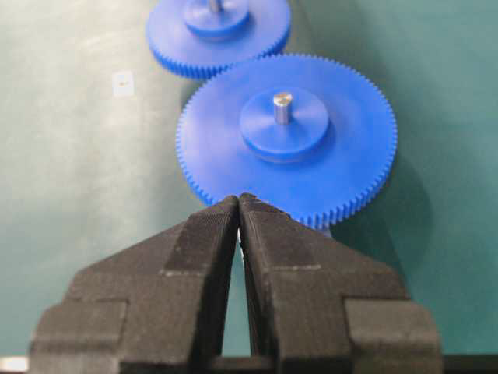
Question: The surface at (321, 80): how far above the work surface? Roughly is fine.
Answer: It's 53 millimeters up.

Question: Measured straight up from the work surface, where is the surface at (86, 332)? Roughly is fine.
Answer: It's 262 millimeters up.

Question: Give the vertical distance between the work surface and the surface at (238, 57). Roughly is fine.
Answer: It's 51 millimeters up.

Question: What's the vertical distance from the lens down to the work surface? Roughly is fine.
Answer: It's 318 millimeters up.

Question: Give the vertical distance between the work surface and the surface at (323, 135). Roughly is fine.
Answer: It's 61 millimeters up.

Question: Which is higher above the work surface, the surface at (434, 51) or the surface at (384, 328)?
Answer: It's the surface at (384, 328).

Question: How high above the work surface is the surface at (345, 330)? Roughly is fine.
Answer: Its height is 258 millimeters.

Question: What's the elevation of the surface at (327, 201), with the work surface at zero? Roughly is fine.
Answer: It's 50 millimeters up.

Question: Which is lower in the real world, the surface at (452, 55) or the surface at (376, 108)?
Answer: It's the surface at (452, 55).

